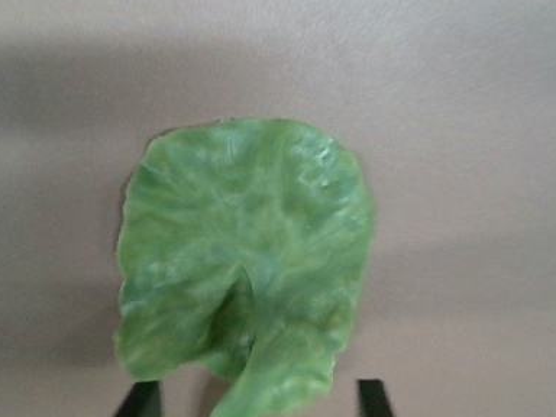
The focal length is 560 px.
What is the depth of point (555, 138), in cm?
22.1
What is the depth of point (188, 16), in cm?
19.2
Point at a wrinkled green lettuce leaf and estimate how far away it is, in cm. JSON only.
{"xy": [245, 236], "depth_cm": 19.4}
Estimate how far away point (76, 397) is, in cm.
22.5
